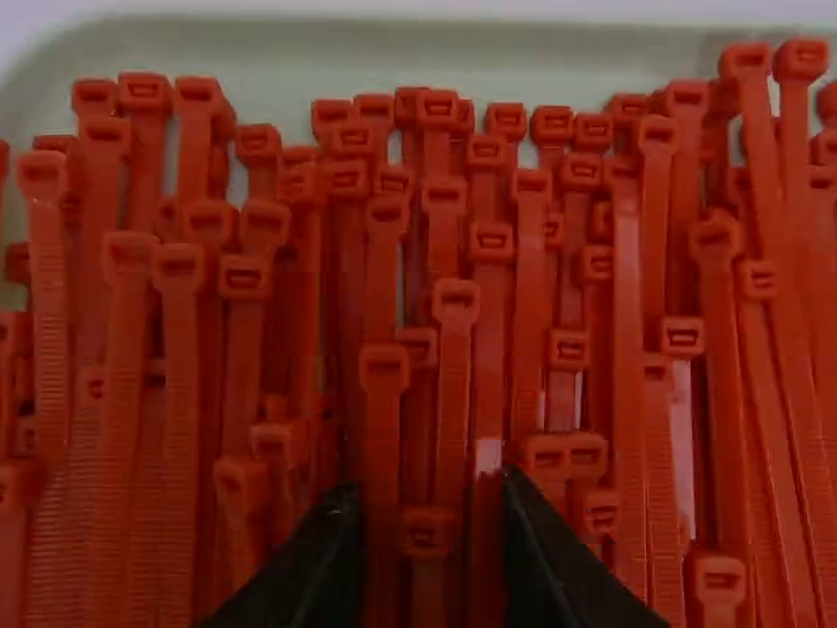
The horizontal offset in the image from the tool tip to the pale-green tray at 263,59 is 3.9 centimetres left.
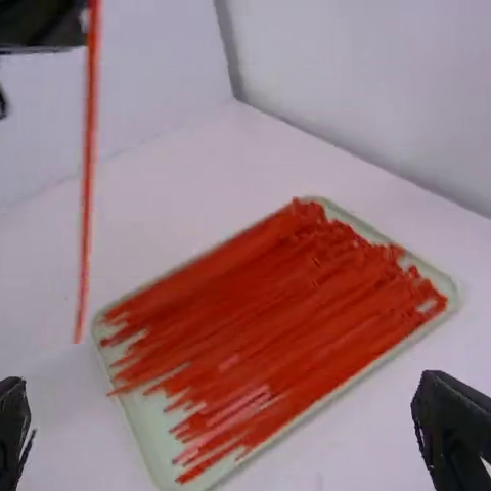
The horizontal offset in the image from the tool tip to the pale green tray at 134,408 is 9.2 centimetres left.
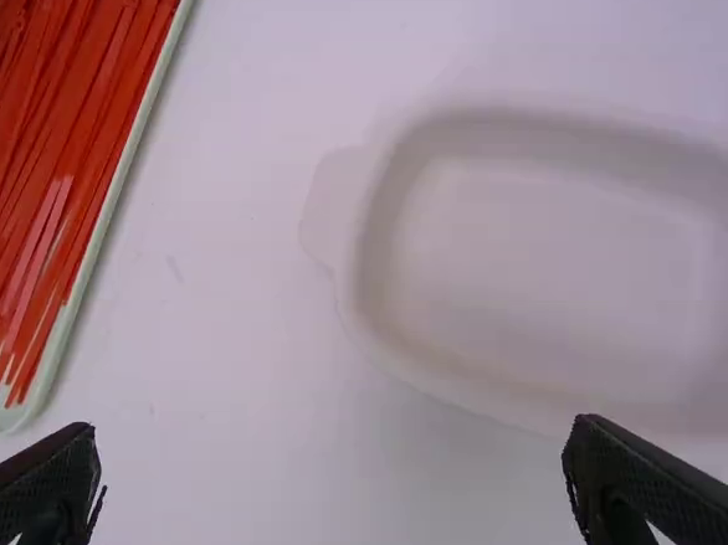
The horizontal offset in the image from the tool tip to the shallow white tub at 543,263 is 10.5 centimetres right.
